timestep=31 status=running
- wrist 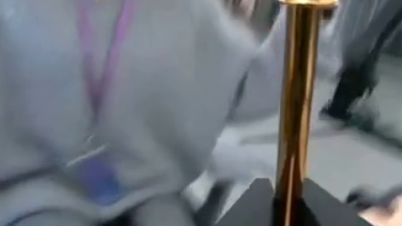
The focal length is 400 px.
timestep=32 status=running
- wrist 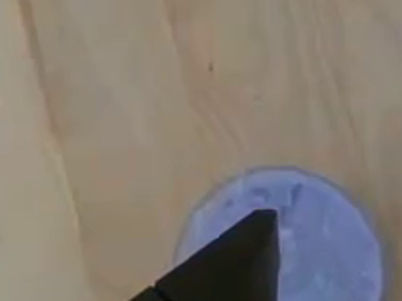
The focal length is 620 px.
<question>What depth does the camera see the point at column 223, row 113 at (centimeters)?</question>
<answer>about 20.3 cm</answer>
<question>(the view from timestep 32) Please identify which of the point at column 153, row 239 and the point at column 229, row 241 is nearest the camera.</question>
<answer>the point at column 229, row 241</answer>
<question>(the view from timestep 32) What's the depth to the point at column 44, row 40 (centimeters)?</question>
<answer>about 22.6 cm</answer>
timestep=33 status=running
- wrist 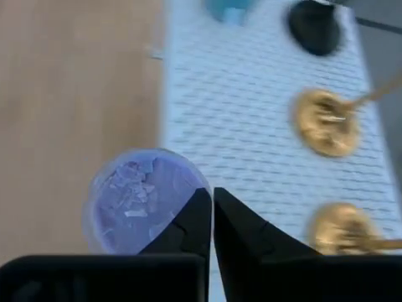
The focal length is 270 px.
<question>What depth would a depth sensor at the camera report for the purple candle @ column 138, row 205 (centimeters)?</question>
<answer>about 11.4 cm</answer>
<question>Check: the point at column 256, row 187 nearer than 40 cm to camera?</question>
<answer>yep</answer>
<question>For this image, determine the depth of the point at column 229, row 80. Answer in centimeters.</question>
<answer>about 23.9 cm</answer>
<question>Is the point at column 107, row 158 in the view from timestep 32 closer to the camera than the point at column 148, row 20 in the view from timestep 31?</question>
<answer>yep</answer>
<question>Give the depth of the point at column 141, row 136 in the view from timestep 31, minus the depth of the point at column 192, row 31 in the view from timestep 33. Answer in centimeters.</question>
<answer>33.8 cm</answer>
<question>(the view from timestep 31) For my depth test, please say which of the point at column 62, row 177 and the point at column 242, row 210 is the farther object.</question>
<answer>the point at column 62, row 177</answer>
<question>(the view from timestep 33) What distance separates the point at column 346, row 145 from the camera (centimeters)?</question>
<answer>about 24.8 cm</answer>
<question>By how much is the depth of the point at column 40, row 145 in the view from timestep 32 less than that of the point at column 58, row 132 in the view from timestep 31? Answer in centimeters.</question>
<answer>31.2 cm</answer>
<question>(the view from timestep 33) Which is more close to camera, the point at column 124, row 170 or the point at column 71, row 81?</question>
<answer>the point at column 124, row 170</answer>
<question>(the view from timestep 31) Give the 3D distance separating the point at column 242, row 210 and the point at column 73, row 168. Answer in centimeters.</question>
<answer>about 52.2 cm</answer>
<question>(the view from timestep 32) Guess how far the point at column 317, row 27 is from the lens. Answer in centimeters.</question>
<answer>about 19.5 cm</answer>
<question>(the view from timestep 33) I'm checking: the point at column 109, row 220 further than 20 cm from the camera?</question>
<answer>nope</answer>
